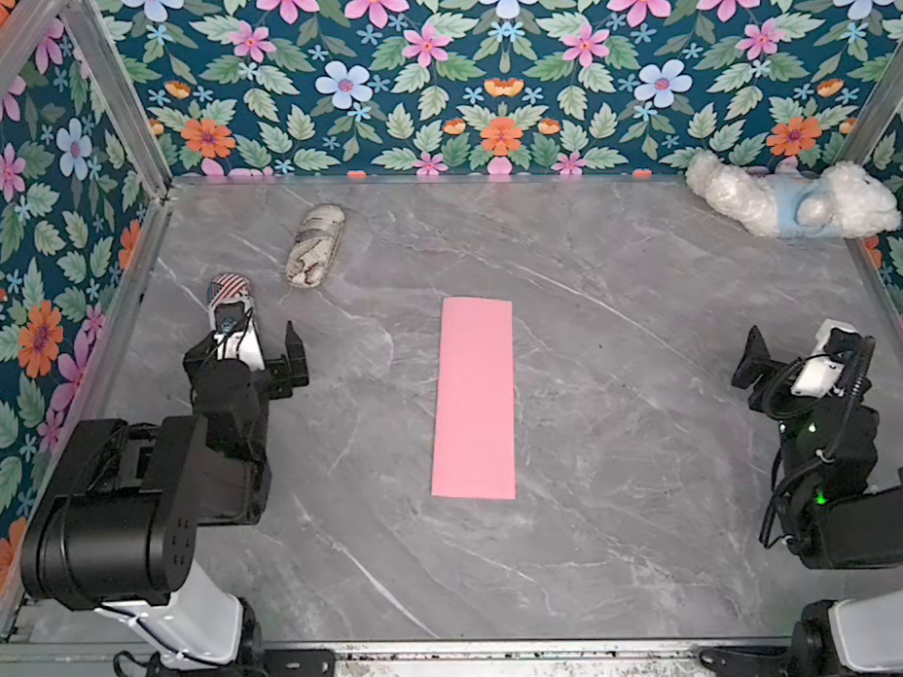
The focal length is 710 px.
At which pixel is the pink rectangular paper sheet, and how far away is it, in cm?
(474, 449), 92.1 cm
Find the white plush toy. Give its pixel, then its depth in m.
(839, 199), 1.073 m
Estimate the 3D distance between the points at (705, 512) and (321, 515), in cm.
47.3
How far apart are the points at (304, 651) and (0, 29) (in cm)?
79.9
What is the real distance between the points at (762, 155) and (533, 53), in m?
0.461
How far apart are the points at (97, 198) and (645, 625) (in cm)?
95.9
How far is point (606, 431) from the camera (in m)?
0.940
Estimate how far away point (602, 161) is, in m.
1.242
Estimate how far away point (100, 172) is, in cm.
109.9
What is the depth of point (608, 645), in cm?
78.0
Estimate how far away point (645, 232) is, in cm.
116.1
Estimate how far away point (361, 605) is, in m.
0.812
